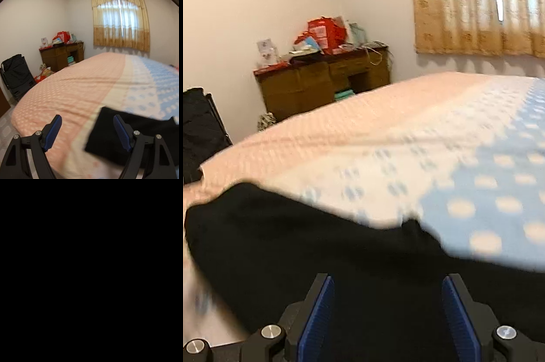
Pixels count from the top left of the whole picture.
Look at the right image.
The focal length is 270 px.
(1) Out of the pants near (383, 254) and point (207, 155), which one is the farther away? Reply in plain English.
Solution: Comparing how far the pants near (383, 254) and point (207, 155) are from the camera, the farther is point (207, 155).
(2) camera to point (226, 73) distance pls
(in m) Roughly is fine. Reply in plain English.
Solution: From the lens, point (226, 73) is about 1.9 metres away.
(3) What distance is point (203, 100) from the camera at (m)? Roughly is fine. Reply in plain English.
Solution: The z-distance from the camera to point (203, 100) is 1.7 metres.
